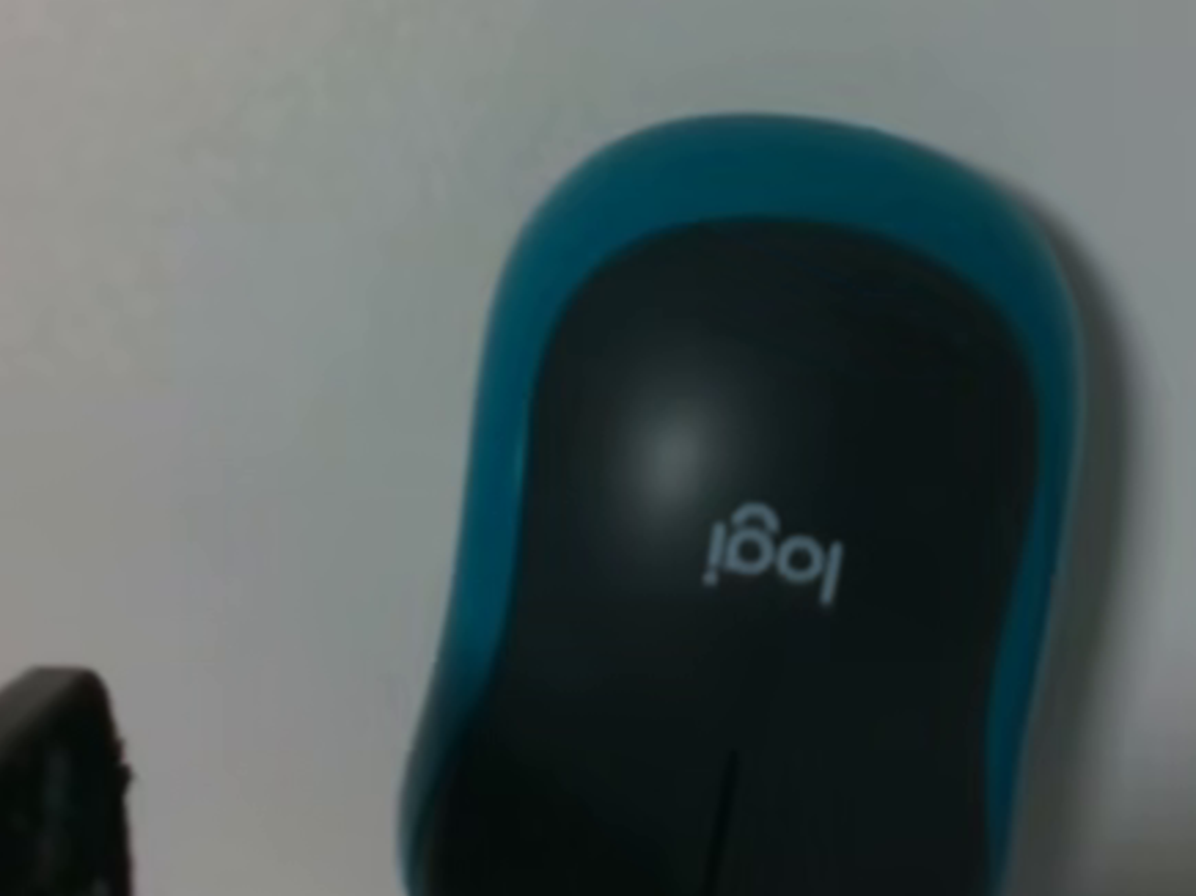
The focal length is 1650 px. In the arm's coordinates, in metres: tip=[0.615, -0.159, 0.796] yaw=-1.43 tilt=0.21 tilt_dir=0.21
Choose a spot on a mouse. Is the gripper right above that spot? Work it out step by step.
Mouse: pixel (713, 773)
Where the gripper would land: (751, 710)
Gap right in the image ≈ -0.004 m
Gap up in the image ≈ -0.006 m
Image right, in the arm's axes = (cos(yaw), sin(yaw)) = (cos(-1.43), sin(-1.43)) = (0.140, -0.990)
Image up, in the arm's axes = (-sin(yaw), cos(yaw)) = (0.990, 0.140)
Move = gap right × image right + gap up × image up = -0.004 × (0.140, -0.990) + (-0.006) × (0.990, 0.140) = (-0.006, 0.003) m
Target = tip + move = (0.615, -0.159) + (-0.006, 0.003) = (0.609, -0.156) m
Length of the move = √((-0.006)² + 0.003²) = 0.007 m
Lined up (within 0.02 m)? 0.007 < 0.02, so yes
